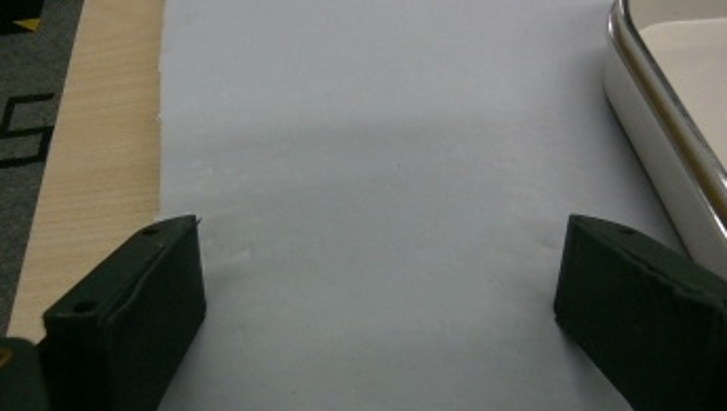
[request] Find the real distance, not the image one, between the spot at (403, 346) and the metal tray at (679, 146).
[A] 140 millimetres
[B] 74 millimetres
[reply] B
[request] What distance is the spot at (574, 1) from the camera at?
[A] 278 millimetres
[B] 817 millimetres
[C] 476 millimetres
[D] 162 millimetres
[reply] D
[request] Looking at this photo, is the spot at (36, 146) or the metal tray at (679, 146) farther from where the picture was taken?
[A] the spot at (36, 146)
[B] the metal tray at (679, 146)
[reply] A
